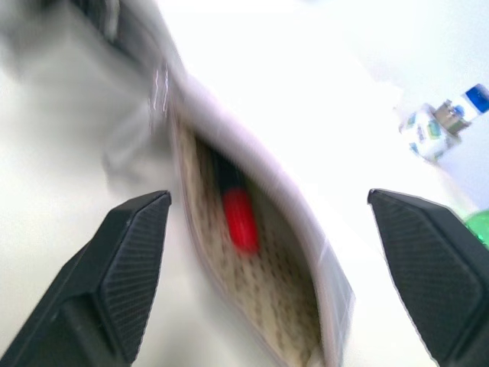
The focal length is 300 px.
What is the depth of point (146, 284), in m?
0.077
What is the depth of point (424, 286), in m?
0.072
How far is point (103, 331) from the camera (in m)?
0.060
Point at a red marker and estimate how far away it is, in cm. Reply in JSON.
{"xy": [237, 202], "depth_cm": 19.9}
